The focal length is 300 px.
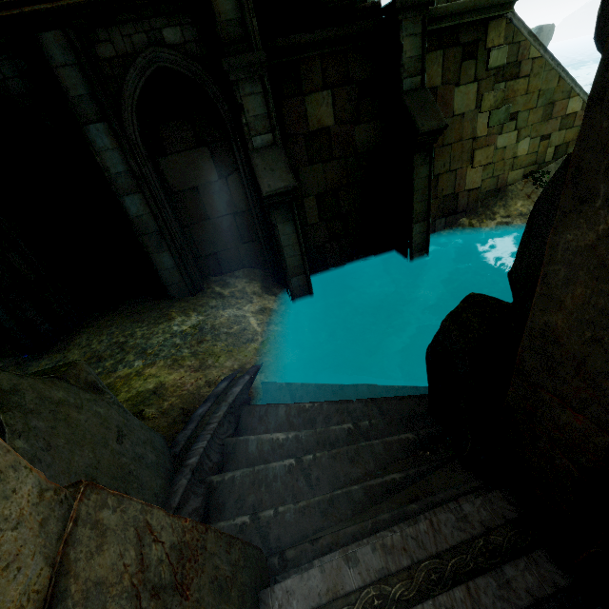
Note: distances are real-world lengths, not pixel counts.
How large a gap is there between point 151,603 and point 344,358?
525 centimetres

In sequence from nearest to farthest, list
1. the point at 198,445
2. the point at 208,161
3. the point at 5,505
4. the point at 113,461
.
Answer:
the point at 5,505
the point at 113,461
the point at 198,445
the point at 208,161

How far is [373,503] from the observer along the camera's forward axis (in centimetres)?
261

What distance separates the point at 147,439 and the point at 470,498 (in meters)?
2.97

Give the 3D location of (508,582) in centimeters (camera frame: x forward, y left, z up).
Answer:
(161, -108, -148)

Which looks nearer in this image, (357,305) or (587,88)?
(357,305)

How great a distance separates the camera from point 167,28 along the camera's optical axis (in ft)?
16.9

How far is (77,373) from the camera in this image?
2.93m

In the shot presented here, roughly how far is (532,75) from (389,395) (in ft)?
29.0

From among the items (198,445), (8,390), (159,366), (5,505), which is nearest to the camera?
(5,505)

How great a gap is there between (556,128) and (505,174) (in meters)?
1.70

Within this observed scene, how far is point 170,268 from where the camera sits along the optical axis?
7051 mm

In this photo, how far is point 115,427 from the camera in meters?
2.83

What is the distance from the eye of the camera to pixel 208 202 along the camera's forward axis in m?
7.14

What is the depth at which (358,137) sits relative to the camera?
277 inches

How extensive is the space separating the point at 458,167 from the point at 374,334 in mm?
5346

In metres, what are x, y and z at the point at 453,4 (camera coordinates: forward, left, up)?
(6.07, -2.97, 5.98)

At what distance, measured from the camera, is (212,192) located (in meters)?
7.06

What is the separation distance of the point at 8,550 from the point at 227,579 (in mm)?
1141

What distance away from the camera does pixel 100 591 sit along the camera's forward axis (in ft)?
3.64

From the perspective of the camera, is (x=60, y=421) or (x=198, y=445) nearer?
(x=60, y=421)

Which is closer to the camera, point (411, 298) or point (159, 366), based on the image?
point (159, 366)

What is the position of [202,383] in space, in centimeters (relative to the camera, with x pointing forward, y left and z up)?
(534, 179, -139)
